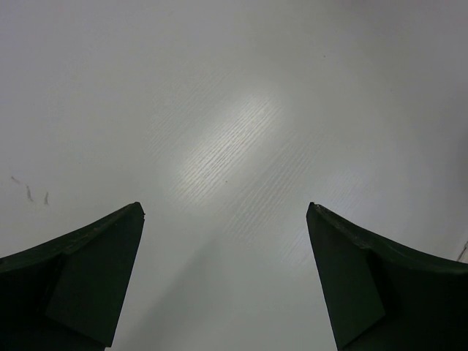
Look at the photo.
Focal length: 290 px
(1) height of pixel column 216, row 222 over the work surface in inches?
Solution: It's 0.0 inches up.
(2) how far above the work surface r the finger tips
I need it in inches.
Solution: The drop is 7.6 inches.
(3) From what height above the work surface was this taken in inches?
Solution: The camera is at 13.4 inches.
